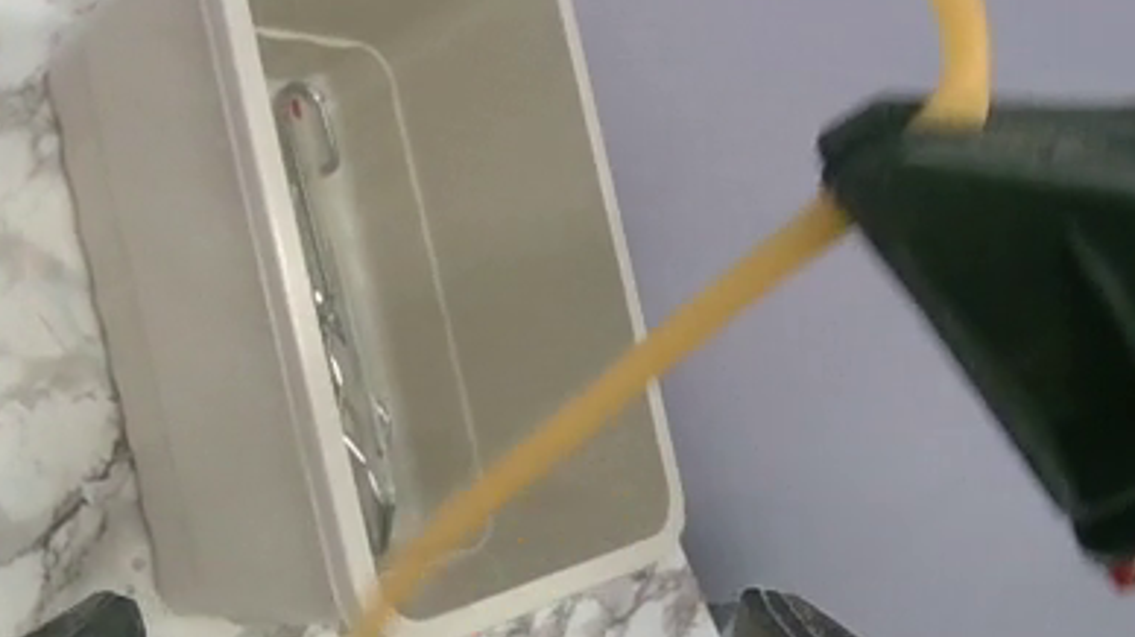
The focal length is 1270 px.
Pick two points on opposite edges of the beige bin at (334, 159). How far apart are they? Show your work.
Actual span ~ 23.0 cm
Edge pixels: (94, 278), (605, 164)
Span in the image = sqrt((605 - 94)**2 + (278 - 164)**2) = 524 px
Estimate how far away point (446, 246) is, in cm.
63.4
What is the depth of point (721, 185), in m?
0.761
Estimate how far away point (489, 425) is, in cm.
63.1
